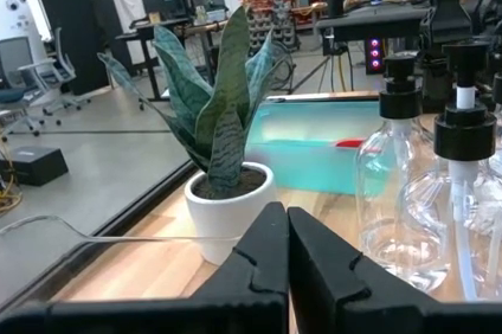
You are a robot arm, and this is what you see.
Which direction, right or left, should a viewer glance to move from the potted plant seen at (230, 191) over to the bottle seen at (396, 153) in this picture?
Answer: right
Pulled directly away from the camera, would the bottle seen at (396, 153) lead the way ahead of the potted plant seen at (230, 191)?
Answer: no
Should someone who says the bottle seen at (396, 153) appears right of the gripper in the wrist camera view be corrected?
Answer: no
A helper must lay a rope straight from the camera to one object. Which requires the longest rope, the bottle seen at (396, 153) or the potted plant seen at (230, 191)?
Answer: the potted plant
